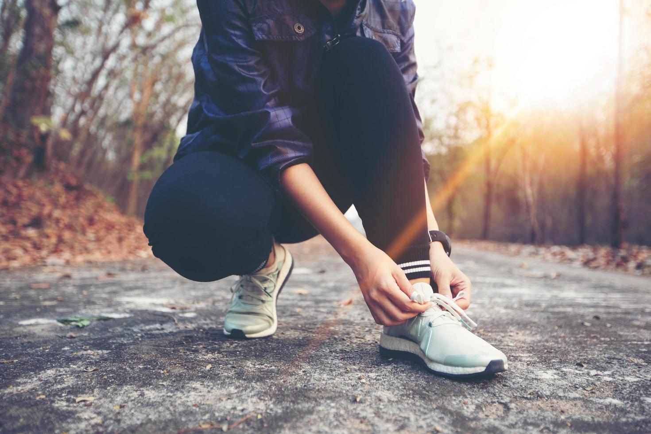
- From the camera, how far is pixel (399, 44) in cm? Tell me briefly.
- 110.6 cm or so.
- Under 60 cm from the camera, the white sneaker at (442, 338)?
- No
- From this vantage point, how far off is the black leggings in cm? Answer in a sentence.
- That's 95.3 cm.
- How much distance separates the camera from pixel (292, 33) in cm? Tell me briefly.
- About 96.7 cm.
- Range to pixel (481, 368) in cm? Tell me briefly.
- Looks like 81.0 cm.
